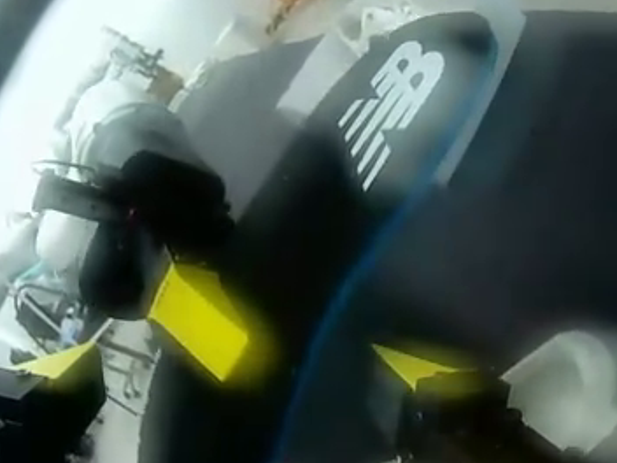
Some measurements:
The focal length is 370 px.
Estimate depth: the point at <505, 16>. roughly 377 millimeters
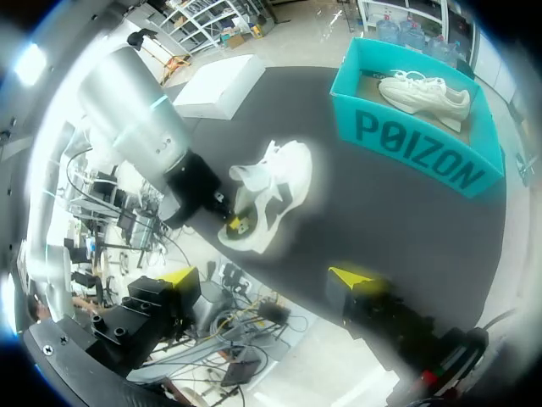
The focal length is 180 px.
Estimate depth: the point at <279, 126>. roughly 490 millimeters
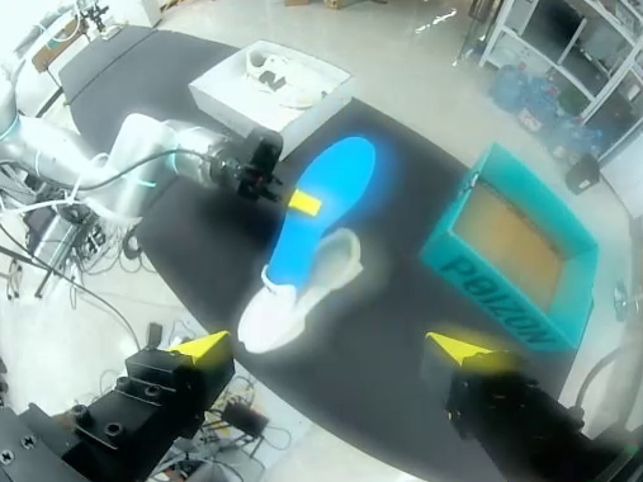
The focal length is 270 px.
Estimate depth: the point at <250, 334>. roughly 453 millimeters
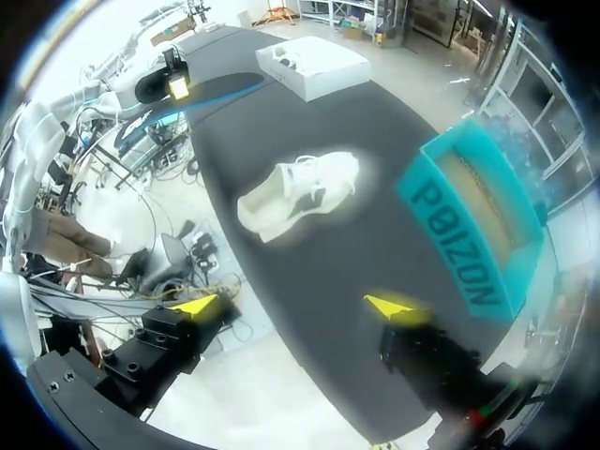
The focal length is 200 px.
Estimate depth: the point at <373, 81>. roughly 560 millimeters
